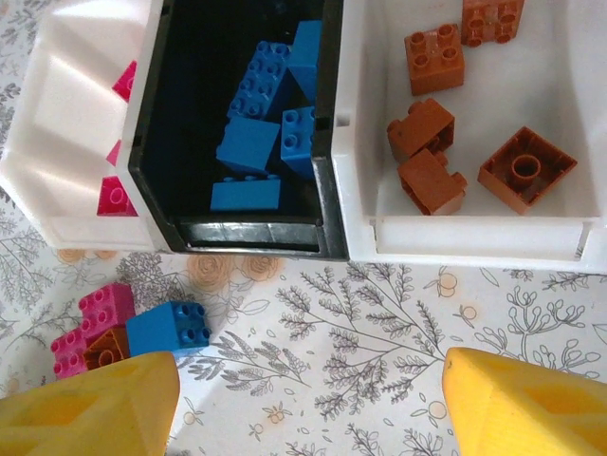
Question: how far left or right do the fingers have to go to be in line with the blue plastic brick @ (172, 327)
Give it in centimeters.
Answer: Left: 8.4 cm

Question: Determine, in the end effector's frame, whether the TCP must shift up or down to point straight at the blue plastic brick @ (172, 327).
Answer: Down

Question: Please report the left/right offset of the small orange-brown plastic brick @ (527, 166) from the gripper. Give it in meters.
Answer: Right: 0.116 m

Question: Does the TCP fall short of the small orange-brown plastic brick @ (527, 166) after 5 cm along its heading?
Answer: Yes

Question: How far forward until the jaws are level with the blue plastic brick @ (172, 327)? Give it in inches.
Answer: About 4.5 in

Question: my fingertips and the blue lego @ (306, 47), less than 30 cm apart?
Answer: Yes

